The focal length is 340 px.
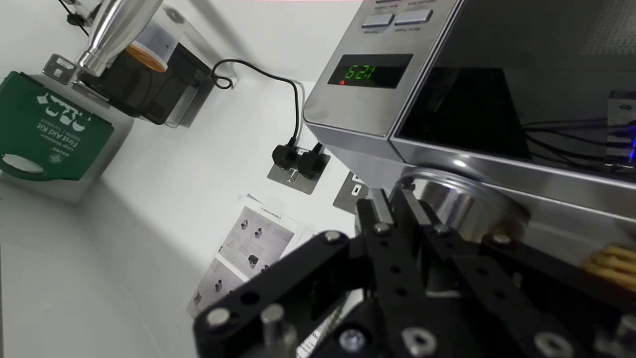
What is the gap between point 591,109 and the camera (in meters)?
0.132

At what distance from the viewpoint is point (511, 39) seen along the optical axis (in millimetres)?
165

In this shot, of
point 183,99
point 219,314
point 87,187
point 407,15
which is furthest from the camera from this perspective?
point 87,187

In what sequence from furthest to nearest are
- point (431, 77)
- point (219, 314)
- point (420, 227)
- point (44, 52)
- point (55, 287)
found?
point (44, 52)
point (55, 287)
point (431, 77)
point (420, 227)
point (219, 314)

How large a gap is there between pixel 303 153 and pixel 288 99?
22.3 cm

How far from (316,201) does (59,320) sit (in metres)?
0.517

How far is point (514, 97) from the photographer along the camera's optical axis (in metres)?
0.152

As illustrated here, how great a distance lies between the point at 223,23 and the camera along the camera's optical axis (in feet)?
2.489

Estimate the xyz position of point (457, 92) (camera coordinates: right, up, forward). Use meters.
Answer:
(0.072, 0.043, 0.169)

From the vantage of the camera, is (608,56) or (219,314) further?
(608,56)

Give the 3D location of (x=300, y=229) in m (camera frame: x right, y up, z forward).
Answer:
(-0.023, -0.094, 0.625)

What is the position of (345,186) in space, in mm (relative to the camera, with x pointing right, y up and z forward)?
(58, -14, 609)

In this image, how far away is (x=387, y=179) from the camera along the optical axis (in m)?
0.238

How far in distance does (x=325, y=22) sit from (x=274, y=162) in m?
0.320

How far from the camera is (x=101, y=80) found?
3.003 feet

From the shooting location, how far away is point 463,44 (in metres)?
0.180

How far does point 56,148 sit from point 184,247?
2.771 feet

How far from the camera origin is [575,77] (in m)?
0.140

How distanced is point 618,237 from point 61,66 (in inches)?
66.34

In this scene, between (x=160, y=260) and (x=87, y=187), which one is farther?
(x=87, y=187)

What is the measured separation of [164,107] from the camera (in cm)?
104.0

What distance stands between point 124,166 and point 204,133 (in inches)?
19.45

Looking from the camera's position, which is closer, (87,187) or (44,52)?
(44,52)
